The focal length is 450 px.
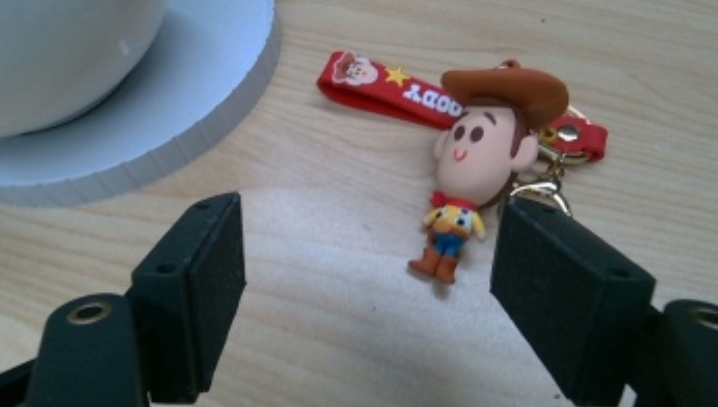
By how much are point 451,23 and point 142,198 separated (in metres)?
0.155

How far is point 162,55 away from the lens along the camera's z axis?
186 mm

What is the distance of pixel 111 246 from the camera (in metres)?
0.156

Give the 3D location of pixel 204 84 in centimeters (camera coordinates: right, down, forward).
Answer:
(-6.1, -4.7, 17.5)

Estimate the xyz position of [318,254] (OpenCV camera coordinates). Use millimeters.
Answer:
(-14, 17, 153)

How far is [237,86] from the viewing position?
0.572ft

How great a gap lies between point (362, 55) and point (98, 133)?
11.3cm

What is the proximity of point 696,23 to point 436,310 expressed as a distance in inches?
7.05

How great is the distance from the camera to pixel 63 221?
0.161 m

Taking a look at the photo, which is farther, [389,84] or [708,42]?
[708,42]

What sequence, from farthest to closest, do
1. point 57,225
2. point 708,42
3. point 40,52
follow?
point 708,42 → point 57,225 → point 40,52

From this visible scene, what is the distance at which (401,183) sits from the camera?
0.548ft

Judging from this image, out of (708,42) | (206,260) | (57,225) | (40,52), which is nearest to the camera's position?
(206,260)

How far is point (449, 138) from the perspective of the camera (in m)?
0.152

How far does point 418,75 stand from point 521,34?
2.10 inches

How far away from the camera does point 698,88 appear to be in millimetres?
188

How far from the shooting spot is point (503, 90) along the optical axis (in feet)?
0.468

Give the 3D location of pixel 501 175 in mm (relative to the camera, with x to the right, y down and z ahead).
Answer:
(45, -9, 145)

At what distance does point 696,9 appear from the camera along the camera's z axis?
8.34 inches

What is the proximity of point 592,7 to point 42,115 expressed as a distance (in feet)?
0.758

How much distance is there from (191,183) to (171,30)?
0.075 metres

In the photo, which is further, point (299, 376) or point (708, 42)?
point (708, 42)

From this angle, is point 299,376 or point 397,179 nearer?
point 299,376
